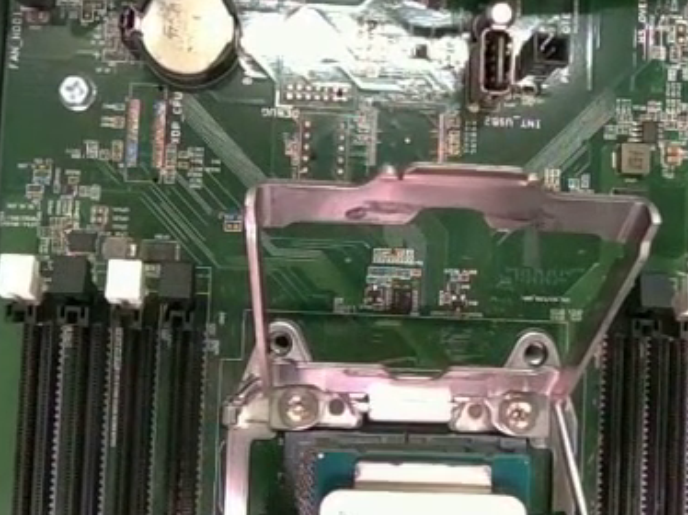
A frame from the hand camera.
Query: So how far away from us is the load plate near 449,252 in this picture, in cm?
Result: 16.1 centimetres.
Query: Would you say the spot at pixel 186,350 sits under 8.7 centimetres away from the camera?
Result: No.
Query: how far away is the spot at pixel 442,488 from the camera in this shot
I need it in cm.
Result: 14.7 centimetres.
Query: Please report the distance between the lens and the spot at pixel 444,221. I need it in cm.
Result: 16.1 centimetres.
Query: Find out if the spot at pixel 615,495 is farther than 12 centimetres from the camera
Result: Yes.
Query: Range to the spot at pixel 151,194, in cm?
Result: 15.9 centimetres.
